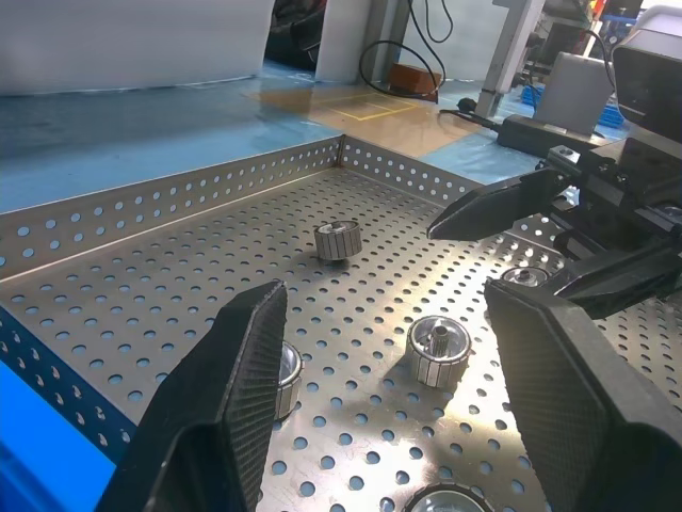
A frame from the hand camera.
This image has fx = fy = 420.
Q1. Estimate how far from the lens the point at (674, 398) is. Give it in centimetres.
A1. 24.9 centimetres

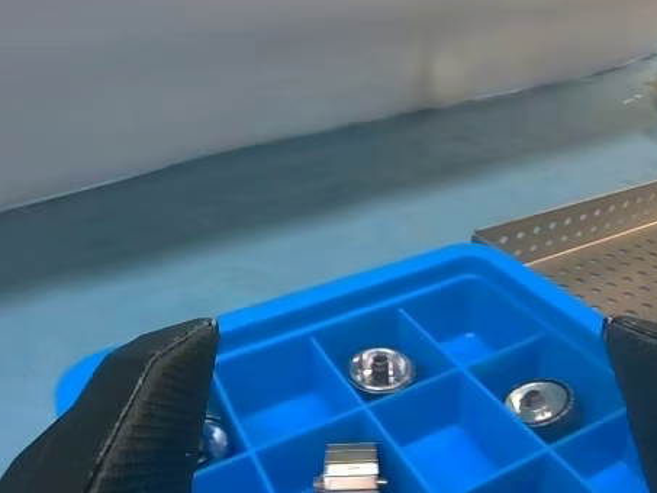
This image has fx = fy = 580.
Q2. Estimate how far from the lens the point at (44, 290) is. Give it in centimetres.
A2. 42.9 centimetres

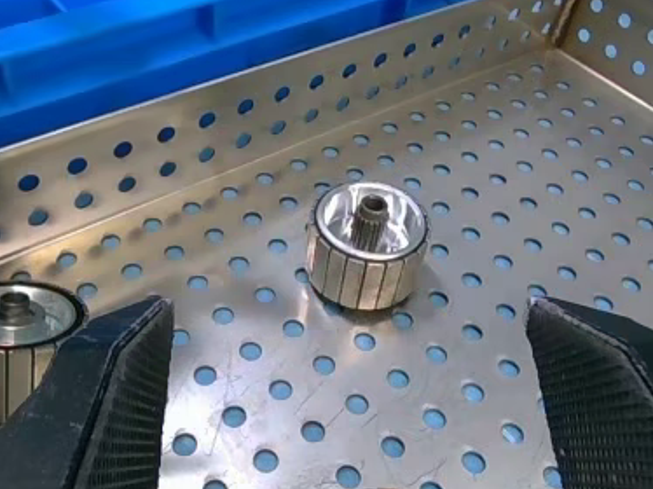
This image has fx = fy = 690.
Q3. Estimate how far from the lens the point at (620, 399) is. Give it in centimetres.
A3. 7.9 centimetres

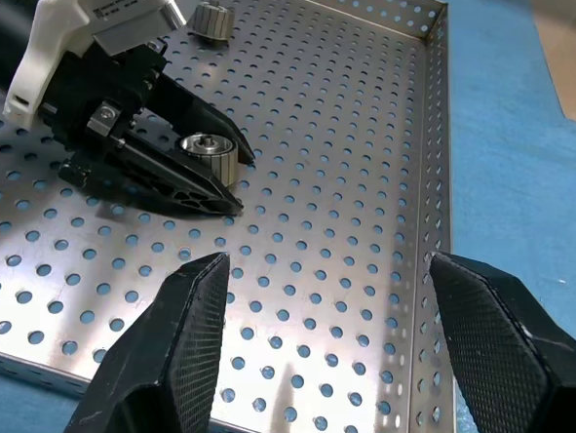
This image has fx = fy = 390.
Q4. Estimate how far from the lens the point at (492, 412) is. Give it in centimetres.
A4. 7.0 centimetres

